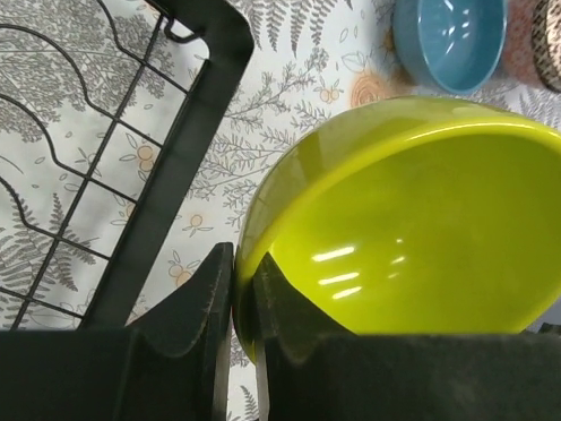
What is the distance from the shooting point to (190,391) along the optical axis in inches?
2.20

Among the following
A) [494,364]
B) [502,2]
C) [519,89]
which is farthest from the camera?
[519,89]

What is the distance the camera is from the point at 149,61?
0.862ft

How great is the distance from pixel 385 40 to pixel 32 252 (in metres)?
0.312

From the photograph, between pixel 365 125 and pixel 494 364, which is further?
pixel 365 125

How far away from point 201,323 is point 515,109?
0.525 metres

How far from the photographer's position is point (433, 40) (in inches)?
15.51

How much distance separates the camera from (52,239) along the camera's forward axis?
248mm

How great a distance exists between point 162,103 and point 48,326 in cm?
15.2

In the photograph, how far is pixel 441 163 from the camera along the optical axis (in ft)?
0.526

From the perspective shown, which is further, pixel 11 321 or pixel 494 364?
pixel 11 321

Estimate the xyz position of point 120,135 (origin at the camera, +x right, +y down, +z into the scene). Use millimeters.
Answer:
(-97, -45, 260)

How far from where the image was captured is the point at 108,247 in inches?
10.54

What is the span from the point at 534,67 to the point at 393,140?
38.9cm

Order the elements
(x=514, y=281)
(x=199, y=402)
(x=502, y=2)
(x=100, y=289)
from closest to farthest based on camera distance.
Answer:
(x=199, y=402)
(x=514, y=281)
(x=100, y=289)
(x=502, y=2)

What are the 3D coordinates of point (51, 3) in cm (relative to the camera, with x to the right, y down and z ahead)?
(-12.3, -11.1, 22.6)

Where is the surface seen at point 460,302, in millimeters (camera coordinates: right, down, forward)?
(68, 35, 173)

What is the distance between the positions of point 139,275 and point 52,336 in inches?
7.79

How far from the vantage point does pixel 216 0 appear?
0.694 feet

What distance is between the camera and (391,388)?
32 mm

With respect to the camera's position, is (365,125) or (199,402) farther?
(365,125)

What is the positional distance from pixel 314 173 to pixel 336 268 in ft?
0.272

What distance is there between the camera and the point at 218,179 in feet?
1.002
